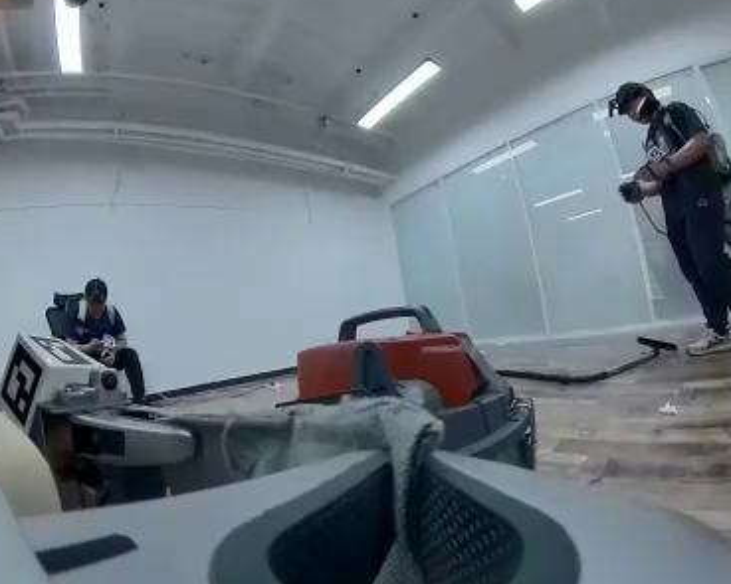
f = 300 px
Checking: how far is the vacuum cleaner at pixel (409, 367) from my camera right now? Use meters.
0.297 m
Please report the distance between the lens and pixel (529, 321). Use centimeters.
324.0 cm
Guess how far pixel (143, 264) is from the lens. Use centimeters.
316.8 cm
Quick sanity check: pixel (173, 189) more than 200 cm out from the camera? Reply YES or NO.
YES
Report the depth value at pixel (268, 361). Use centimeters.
379.4 cm
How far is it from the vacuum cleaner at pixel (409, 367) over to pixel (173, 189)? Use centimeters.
427.2 cm
